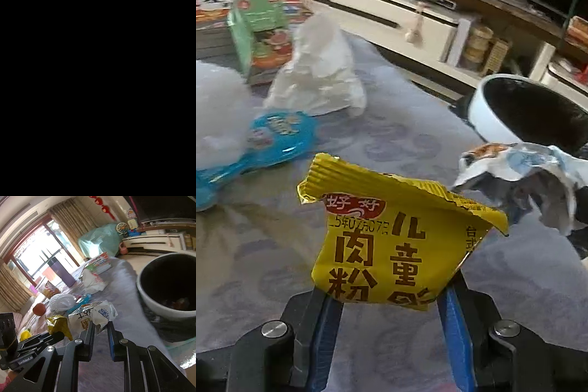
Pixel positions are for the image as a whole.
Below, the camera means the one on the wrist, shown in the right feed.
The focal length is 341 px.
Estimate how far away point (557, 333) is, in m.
0.168
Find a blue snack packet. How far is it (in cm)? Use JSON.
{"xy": [254, 155], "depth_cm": 18.3}
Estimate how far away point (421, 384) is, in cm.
13.5
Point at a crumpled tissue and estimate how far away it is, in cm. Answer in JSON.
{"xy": [317, 73], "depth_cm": 21.6}
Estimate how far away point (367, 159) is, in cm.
22.8
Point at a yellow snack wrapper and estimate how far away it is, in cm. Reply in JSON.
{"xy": [397, 237], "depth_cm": 9.6}
